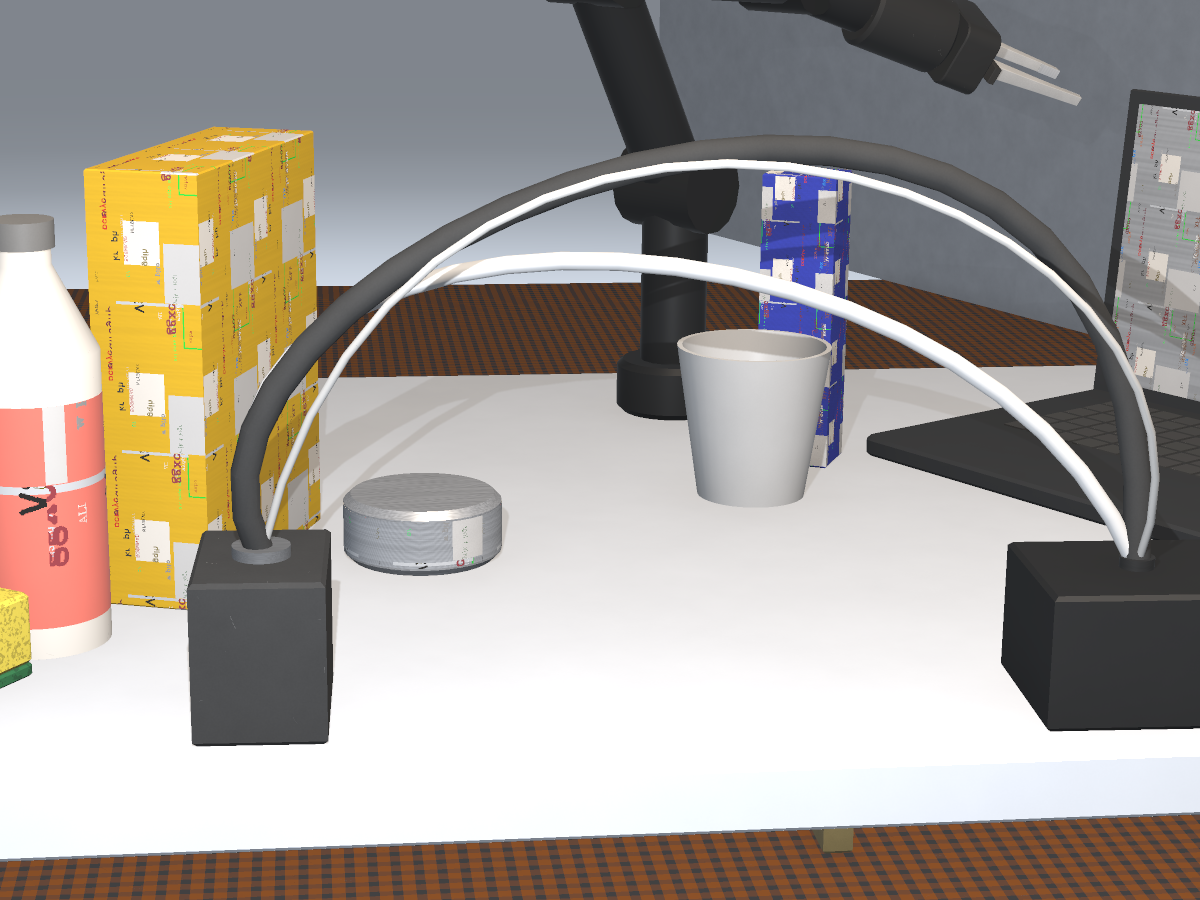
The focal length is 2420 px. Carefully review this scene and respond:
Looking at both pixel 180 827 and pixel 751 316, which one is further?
pixel 751 316

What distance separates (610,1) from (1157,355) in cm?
44.2

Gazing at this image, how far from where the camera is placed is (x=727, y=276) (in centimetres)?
105.4

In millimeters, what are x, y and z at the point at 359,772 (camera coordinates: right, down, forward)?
(-100, 135, 1011)

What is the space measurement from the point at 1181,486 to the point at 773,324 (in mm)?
261

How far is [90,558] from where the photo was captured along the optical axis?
1144 mm

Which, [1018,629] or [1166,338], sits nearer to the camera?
[1018,629]

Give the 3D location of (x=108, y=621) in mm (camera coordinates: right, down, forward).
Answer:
(-237, 83, 1167)

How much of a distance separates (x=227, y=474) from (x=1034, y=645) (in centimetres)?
41.3

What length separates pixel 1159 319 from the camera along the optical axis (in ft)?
5.27

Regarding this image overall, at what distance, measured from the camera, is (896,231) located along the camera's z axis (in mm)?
5877

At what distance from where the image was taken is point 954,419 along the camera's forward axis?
1.56m

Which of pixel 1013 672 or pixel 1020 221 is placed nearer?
pixel 1020 221

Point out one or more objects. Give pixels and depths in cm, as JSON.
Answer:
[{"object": "box", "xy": [198, 339], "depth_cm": 117.4}, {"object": "cup", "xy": [752, 412], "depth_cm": 137.9}]

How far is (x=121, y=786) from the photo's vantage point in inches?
39.14

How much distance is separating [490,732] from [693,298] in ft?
1.95

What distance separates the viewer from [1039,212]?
5435 mm

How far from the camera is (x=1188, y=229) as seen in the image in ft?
5.19
